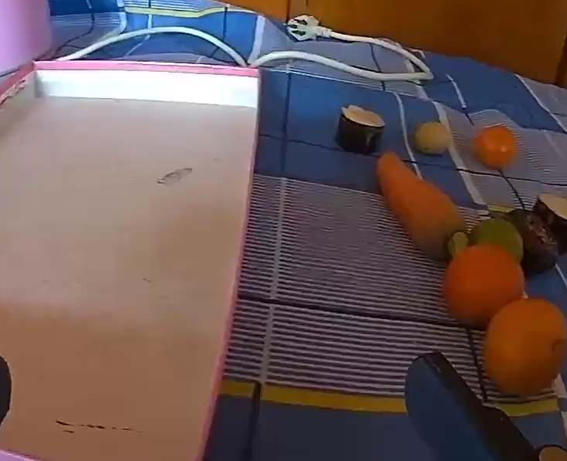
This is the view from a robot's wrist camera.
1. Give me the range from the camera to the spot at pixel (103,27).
Around 492 millimeters.
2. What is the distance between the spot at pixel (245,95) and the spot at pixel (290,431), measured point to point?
Around 246 millimeters.
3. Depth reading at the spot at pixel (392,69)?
Around 458 millimeters.
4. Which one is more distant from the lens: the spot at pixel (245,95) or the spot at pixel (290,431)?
The spot at pixel (245,95).
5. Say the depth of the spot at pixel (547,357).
Around 162 millimeters.
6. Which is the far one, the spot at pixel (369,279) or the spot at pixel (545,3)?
The spot at pixel (545,3).
